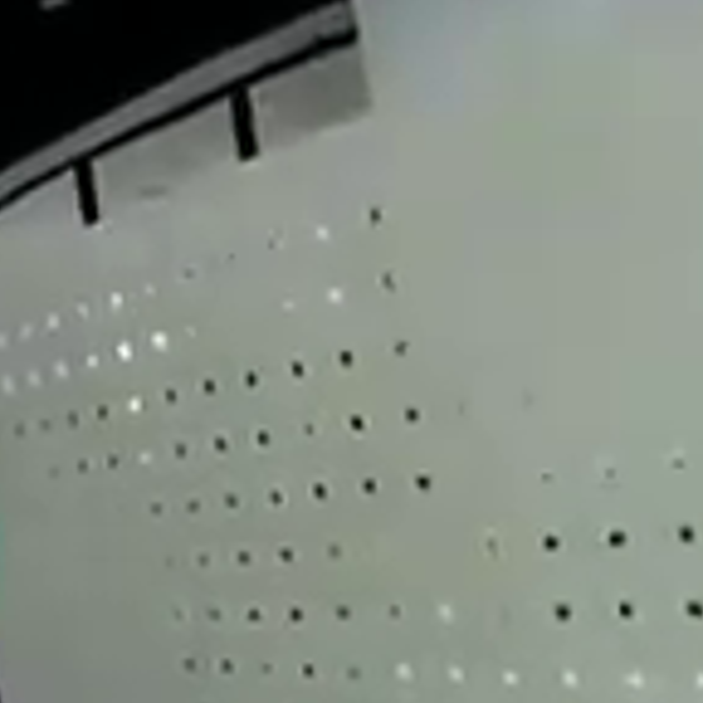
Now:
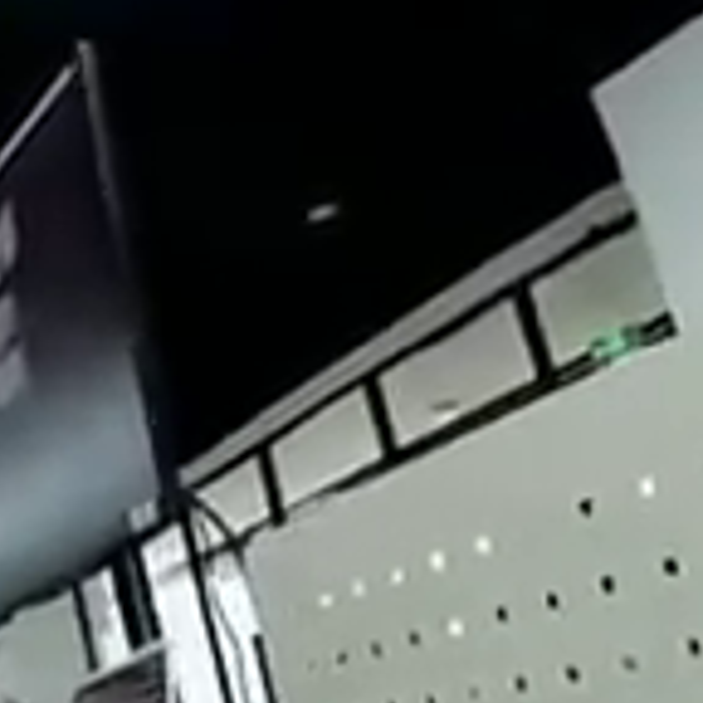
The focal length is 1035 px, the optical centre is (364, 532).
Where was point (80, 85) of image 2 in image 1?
out of view
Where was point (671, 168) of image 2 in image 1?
out of view
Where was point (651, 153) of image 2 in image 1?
out of view
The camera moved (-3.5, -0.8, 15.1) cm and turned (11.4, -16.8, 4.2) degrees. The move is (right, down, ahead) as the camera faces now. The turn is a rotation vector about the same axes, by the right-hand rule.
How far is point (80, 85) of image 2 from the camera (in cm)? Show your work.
In image 1: out of view, so can't triangulate
Depth ≈ 67.6 cm
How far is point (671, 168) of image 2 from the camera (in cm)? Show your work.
In image 1: out of view, so can't triangulate
Depth ≈ 284.0 cm
